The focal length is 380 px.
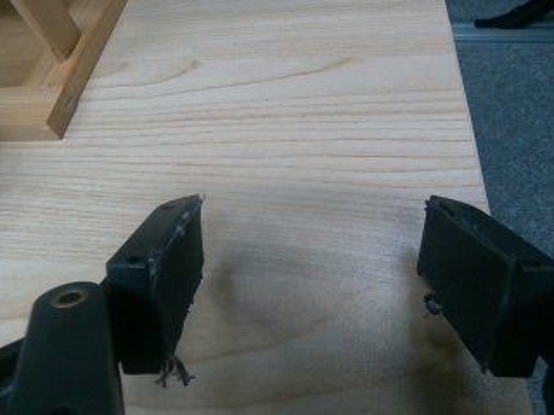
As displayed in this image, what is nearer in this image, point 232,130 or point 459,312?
point 459,312

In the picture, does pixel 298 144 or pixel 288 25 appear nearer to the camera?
pixel 298 144

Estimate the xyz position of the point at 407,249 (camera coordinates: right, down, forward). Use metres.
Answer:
(0.039, 0.013, 0.111)

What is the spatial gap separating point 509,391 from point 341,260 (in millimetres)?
51

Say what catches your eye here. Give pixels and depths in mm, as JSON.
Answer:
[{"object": "rack leg", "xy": [66, 51], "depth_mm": 158}]

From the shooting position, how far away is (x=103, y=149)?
0.14 m

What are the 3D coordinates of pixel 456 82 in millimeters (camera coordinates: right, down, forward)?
(68, -48, 142)

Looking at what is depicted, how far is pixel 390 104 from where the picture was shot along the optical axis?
0.459 ft

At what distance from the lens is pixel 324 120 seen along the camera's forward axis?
13.9cm

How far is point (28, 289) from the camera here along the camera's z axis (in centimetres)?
11.6

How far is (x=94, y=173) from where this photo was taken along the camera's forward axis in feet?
0.45

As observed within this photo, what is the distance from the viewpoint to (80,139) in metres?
0.15

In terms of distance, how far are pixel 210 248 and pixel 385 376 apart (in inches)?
2.41

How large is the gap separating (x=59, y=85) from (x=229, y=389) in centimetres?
13.2

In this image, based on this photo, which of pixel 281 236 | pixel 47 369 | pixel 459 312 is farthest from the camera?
pixel 281 236

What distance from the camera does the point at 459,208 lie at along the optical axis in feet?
0.27

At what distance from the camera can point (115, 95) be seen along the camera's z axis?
158 mm
